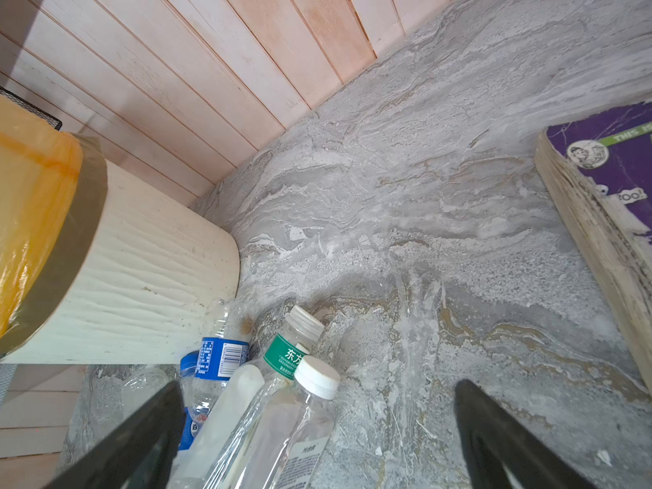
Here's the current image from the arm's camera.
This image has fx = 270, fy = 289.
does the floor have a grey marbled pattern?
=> Yes, grey and marbled.
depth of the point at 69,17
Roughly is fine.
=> 0.37 meters
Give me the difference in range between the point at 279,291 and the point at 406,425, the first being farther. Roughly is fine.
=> 0.14 meters
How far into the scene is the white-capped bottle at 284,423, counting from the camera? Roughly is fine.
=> 0.22 meters
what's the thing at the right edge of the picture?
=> It's a thick, worn book with a purple cover.
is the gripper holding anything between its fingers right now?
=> No, there's nothing gripped between the fingers.
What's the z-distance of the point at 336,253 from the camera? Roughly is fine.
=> 0.33 meters
